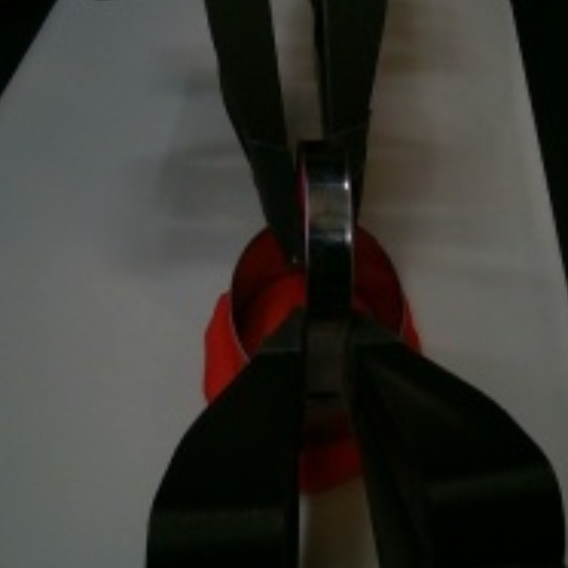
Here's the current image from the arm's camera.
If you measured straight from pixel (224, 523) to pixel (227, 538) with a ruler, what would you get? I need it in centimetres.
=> 0.2 cm.
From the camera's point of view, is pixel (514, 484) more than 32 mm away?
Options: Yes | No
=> Yes
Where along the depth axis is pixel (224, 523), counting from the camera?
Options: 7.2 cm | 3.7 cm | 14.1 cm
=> 7.2 cm
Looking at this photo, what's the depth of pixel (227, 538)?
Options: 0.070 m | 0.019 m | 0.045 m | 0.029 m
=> 0.070 m
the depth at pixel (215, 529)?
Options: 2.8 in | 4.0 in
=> 2.8 in
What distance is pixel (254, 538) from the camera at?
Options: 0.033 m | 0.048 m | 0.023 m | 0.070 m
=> 0.070 m
